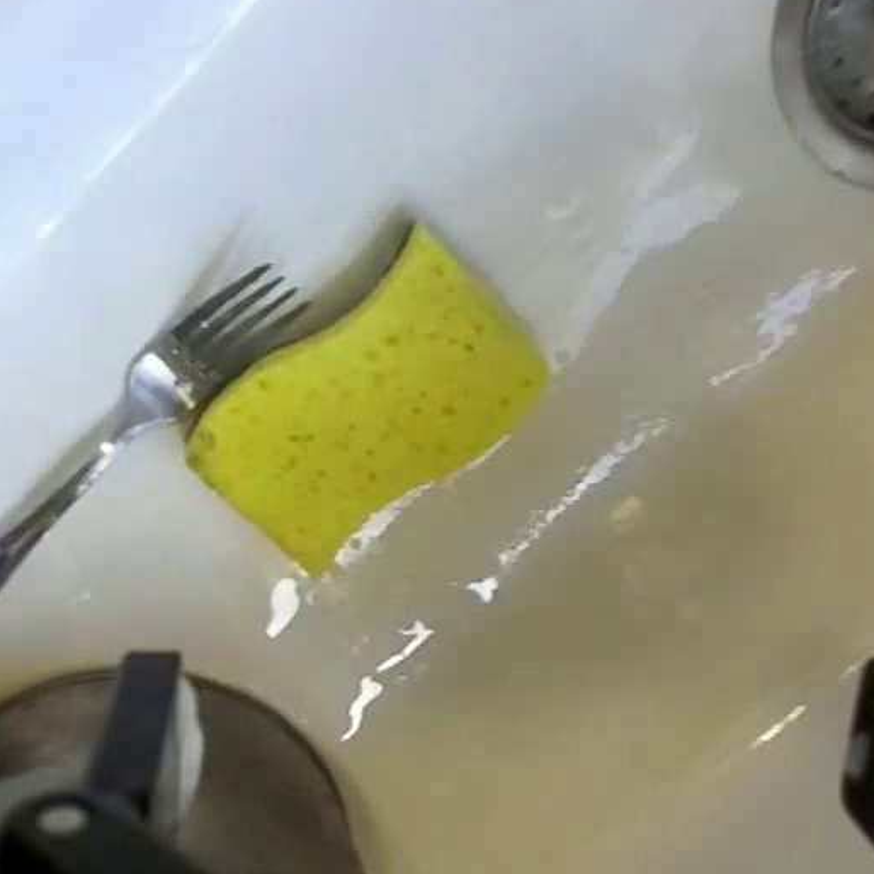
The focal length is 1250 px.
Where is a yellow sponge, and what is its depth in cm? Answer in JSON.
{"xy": [391, 397], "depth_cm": 43.4}
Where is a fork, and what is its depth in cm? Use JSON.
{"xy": [209, 346], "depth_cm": 43.7}
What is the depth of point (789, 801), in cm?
51.2
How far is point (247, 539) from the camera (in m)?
0.474
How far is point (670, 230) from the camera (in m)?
0.438
